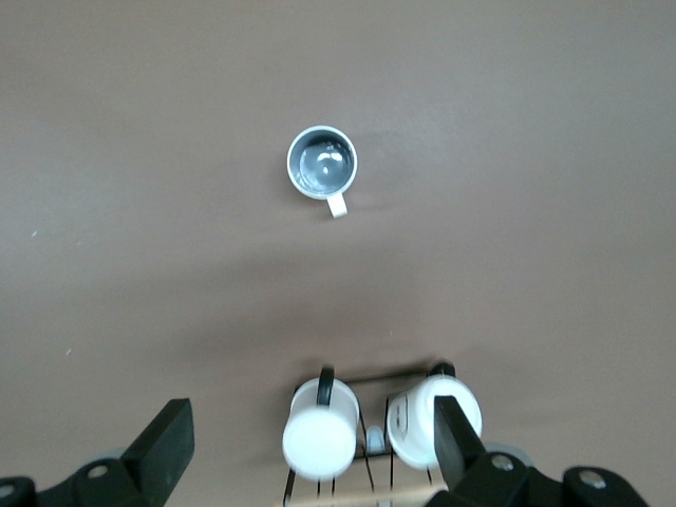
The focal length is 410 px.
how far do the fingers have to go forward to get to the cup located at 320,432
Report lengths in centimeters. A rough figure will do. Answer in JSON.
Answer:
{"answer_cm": 29}
